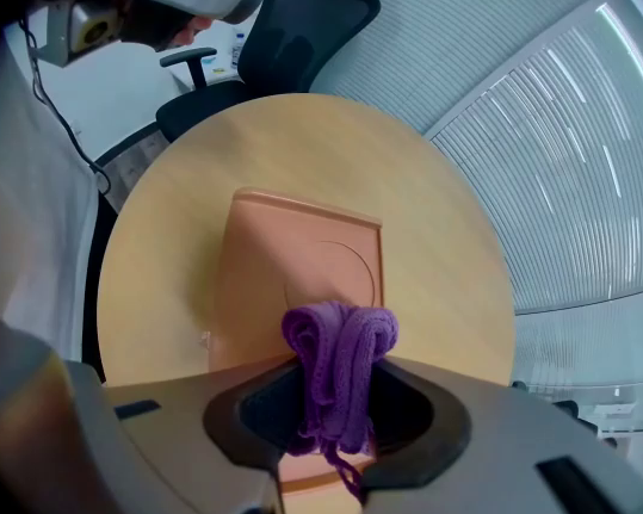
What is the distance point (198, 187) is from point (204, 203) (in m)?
0.025

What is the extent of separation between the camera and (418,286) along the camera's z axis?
27.5cm

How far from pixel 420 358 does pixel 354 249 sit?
222mm

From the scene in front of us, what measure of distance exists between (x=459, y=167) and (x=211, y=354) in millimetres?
874

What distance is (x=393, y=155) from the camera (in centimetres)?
36.6

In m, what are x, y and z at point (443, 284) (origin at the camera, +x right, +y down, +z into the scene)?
(0.236, 0.052, 0.302)

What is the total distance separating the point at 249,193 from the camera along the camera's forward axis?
140mm

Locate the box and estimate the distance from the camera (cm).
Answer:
(303, 270), 14.5 cm

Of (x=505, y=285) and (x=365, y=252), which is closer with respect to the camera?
(x=365, y=252)

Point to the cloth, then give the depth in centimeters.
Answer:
[339, 347], 8.2 centimeters

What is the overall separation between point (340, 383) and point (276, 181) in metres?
0.246

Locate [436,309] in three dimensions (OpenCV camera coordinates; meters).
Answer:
(0.205, 0.094, 0.276)

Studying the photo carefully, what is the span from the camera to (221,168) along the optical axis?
8.68 inches

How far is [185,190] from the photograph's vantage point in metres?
0.196

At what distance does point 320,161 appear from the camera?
0.282 meters

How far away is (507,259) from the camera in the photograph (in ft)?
1.955

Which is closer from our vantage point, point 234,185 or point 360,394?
point 360,394

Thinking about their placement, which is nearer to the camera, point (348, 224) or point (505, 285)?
point (348, 224)

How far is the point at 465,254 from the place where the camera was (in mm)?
365
